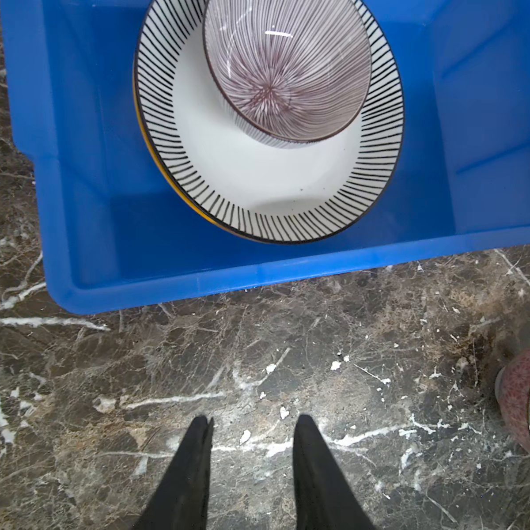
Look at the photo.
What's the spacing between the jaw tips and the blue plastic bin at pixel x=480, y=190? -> 31 centimetres, roughly.
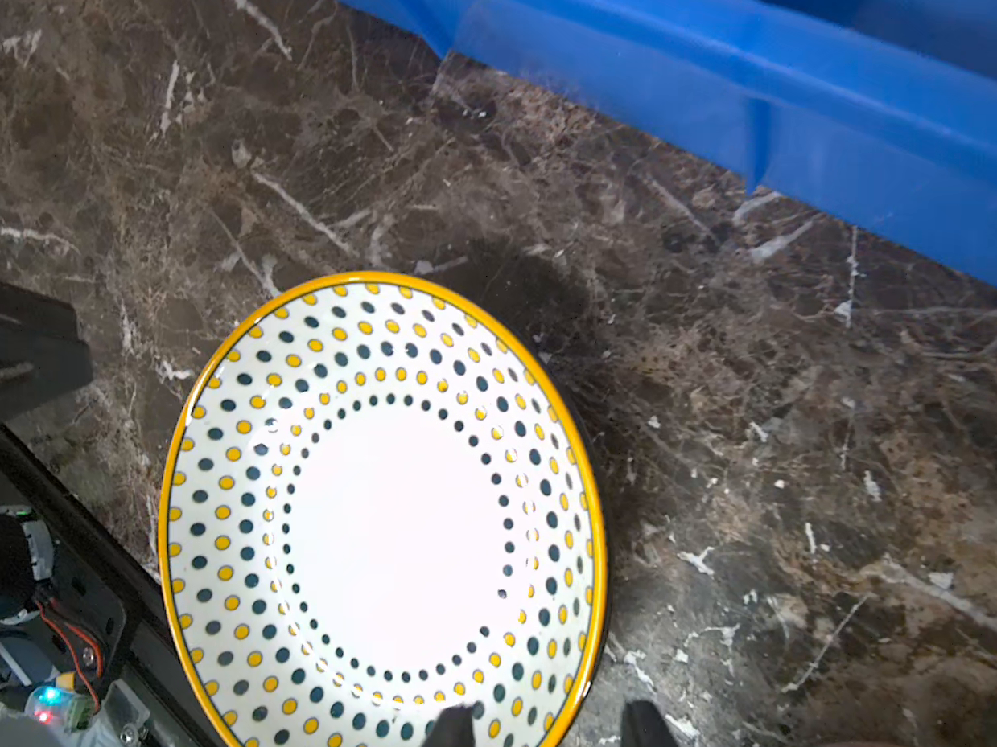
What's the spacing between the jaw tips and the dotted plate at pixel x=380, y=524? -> 17 centimetres, roughly.
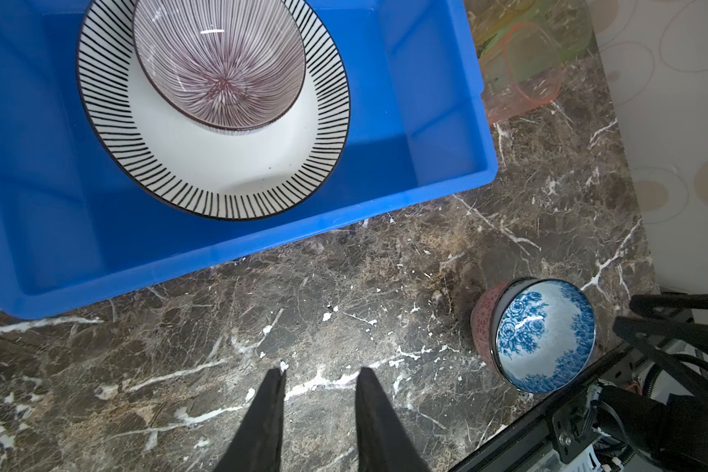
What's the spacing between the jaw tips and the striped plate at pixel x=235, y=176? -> 19 centimetres, roughly.
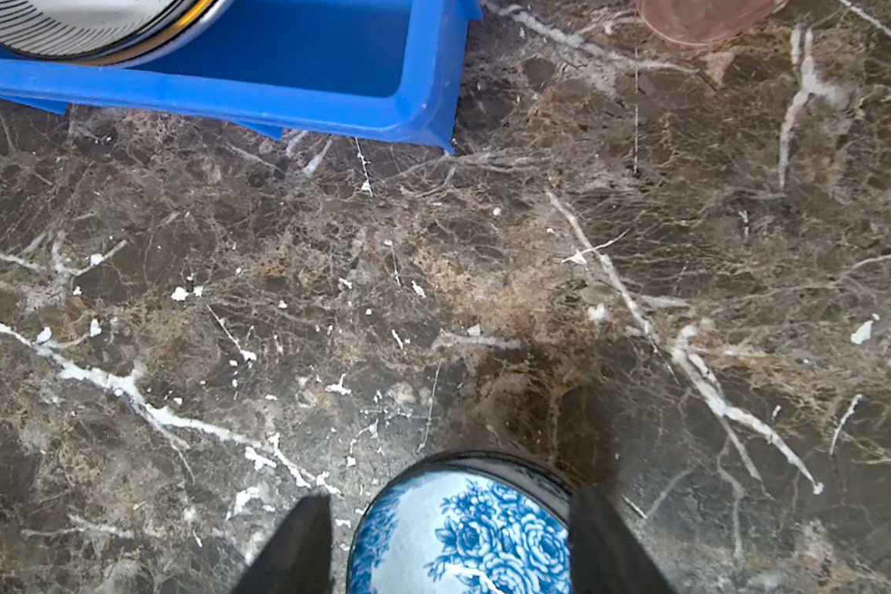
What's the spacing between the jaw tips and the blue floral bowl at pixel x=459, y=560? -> 17 centimetres, roughly.
